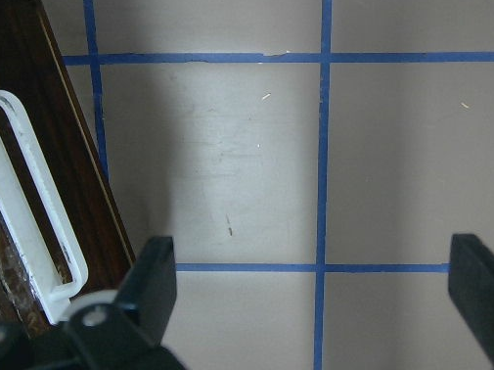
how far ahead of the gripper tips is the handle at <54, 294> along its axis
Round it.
0.16 m.
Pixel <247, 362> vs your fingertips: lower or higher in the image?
Lower.
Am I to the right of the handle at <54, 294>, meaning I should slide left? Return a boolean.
True
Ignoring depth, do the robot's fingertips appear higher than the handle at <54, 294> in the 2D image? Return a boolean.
True.
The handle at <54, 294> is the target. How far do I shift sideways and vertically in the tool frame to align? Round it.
0.19 m to the left and 0.12 m down.
